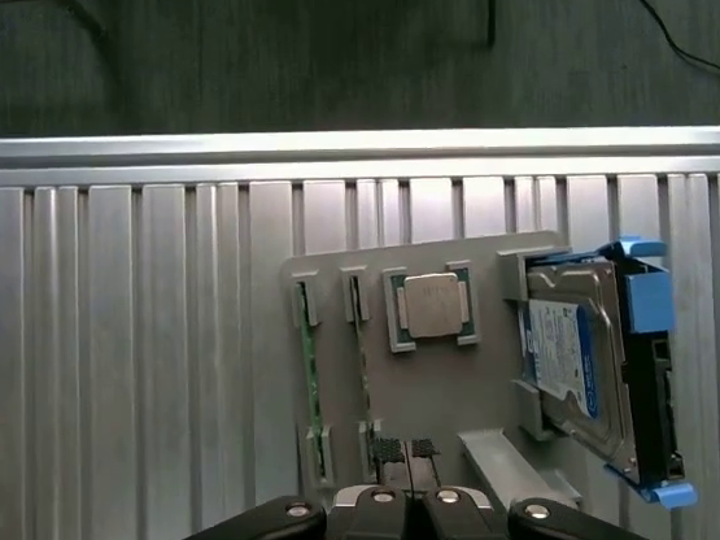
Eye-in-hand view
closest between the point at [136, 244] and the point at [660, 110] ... the point at [136, 244]
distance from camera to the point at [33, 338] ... 15.0 inches
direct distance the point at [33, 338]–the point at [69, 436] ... 3.0 inches
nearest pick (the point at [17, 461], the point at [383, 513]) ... the point at [383, 513]
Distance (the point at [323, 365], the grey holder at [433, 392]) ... 3.2 inches
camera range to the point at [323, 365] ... 14.6 inches
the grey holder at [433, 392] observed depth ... 14.6 inches
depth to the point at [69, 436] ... 14.9 inches
